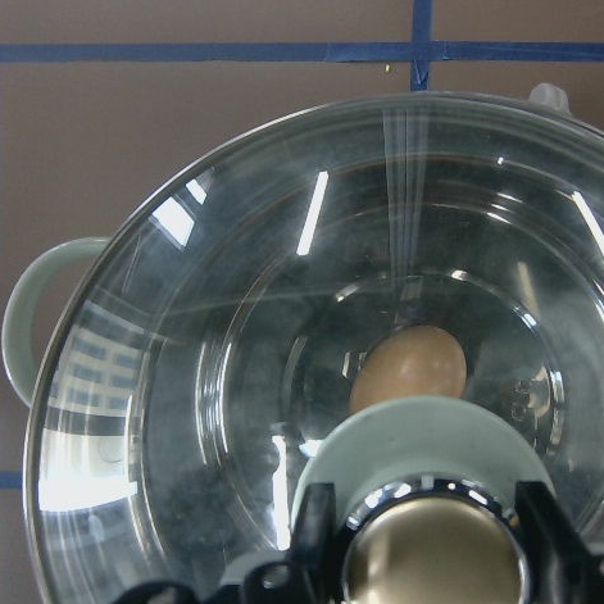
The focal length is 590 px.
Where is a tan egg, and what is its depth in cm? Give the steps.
Location: (421, 360)
Edge pixels: (358, 373), (464, 357)
Apparent size = √((464 − 358)² + (373 − 357)²) = 107 px
Real size ≈ 5.2 cm
Distance = focal length × real size ÷ apparent size = 590 × 5.2 ÷ 107 = 28.7 cm
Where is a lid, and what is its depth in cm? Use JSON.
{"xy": [486, 219], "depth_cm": 24.7}
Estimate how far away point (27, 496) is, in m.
0.184
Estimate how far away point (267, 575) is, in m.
0.110
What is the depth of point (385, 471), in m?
0.146
